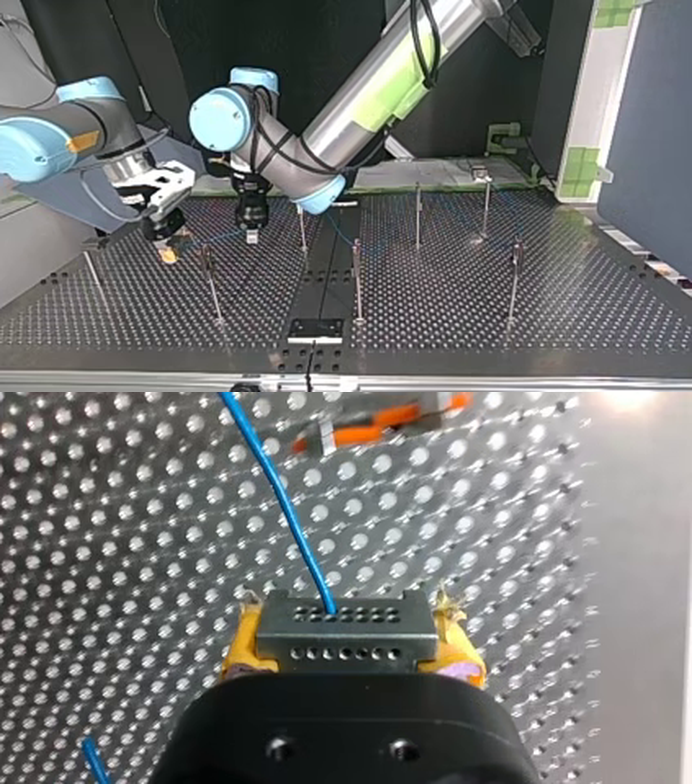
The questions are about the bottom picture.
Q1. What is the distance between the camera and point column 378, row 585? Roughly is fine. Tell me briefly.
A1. Point column 378, row 585 sits 29 cm from the camera.

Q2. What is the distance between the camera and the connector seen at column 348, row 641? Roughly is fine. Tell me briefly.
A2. The connector seen at column 348, row 641 sits 12 cm from the camera.

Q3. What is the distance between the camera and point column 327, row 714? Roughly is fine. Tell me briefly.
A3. Point column 327, row 714 sits 8 cm from the camera.

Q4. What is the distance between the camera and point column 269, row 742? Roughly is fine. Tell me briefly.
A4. Point column 269, row 742 sits 7 cm from the camera.

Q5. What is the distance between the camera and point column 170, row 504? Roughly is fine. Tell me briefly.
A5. Point column 170, row 504 sits 30 cm from the camera.

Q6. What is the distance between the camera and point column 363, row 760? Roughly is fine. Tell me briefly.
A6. Point column 363, row 760 sits 7 cm from the camera.

